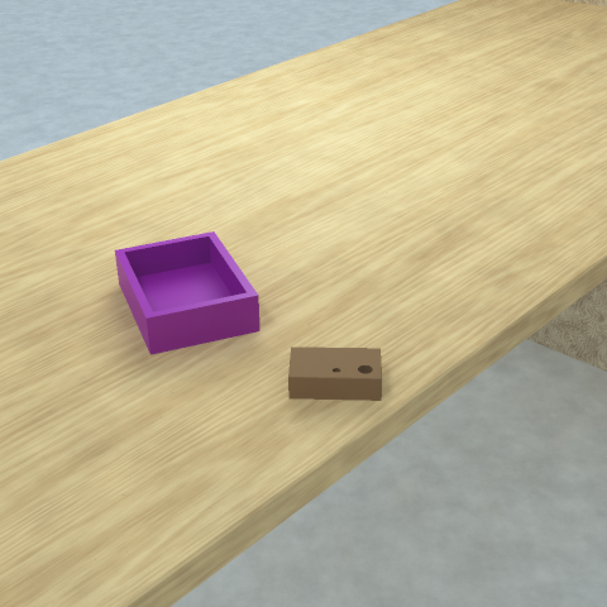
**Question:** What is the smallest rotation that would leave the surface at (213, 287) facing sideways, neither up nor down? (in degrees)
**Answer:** 90°

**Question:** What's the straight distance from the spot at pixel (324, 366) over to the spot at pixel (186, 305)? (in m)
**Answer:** 0.135 m

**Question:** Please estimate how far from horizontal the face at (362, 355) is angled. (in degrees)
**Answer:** 0°

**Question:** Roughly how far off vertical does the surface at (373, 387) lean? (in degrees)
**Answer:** 0°

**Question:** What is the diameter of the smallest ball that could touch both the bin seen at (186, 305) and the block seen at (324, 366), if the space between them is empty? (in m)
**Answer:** 0.063 m

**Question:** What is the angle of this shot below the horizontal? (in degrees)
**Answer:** 31°

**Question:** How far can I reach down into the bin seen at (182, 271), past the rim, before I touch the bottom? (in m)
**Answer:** 0.029 m

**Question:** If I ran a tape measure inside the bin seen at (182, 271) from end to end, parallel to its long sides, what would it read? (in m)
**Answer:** 0.118 m

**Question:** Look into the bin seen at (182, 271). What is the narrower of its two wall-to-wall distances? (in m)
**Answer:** 0.084 m

